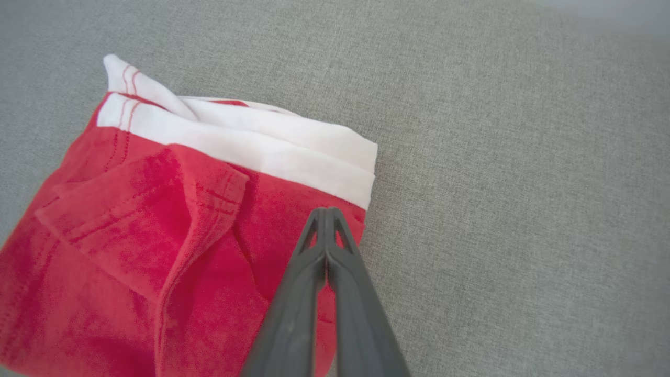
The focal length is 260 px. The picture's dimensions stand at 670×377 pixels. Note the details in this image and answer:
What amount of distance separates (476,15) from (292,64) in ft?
0.46

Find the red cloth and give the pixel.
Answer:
(157, 220)

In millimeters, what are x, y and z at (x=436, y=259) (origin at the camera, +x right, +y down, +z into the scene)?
(58, 42, 145)

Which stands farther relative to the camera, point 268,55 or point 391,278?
point 268,55

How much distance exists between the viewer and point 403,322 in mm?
141

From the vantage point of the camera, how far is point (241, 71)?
179 mm

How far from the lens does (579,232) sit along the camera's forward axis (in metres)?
0.14

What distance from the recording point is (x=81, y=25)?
0.20 meters

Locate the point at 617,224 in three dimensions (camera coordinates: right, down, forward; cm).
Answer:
(16.8, 2.3, 14.4)

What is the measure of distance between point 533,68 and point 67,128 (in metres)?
0.34

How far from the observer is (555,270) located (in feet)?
0.46

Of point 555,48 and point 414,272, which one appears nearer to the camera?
point 414,272

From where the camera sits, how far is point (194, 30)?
19.2cm

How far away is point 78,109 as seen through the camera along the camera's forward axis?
0.18 metres

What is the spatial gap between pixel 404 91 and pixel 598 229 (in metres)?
0.14

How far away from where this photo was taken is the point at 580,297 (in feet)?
0.45

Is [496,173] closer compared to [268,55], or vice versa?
[496,173]

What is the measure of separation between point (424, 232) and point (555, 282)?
0.08 meters
